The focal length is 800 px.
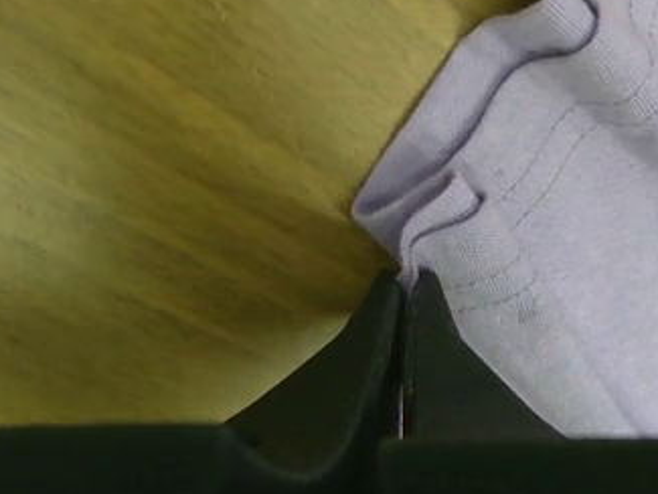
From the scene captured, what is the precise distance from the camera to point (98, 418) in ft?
0.493

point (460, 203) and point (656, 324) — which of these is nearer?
point (460, 203)

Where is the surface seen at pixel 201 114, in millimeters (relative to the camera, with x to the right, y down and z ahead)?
(-21, -22, 136)

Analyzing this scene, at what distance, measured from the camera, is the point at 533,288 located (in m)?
0.157

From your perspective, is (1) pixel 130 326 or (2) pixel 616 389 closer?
(1) pixel 130 326

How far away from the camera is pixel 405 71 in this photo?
0.459 ft

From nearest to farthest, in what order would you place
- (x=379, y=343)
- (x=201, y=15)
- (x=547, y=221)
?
(x=379, y=343), (x=201, y=15), (x=547, y=221)

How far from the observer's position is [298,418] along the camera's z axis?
84 millimetres

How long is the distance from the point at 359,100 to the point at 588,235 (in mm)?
56

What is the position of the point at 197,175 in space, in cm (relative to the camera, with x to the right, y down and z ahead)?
(-2.2, -1.2, 13.9)

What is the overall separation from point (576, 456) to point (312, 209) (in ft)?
0.377

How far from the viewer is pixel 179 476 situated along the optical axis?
0.115 feet

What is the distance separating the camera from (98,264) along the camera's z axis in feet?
0.463

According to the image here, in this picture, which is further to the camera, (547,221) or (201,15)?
(547,221)

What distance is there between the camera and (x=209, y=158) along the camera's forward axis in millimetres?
139

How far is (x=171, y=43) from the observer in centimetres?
13.1

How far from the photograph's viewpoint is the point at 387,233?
0.482 ft

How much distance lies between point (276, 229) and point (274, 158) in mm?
13

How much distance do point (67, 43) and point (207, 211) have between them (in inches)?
1.38

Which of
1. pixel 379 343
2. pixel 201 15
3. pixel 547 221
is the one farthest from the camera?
pixel 547 221

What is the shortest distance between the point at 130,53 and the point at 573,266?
94mm

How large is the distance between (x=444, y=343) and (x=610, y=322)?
0.075m

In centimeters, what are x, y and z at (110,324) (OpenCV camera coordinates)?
(-3.7, 1.3, 14.5)
